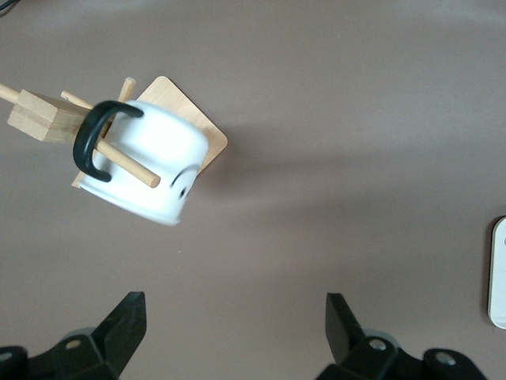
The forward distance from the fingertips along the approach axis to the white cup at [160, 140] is 9.9 cm.
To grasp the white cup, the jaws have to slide left.
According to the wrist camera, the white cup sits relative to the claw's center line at 9.8 cm up.
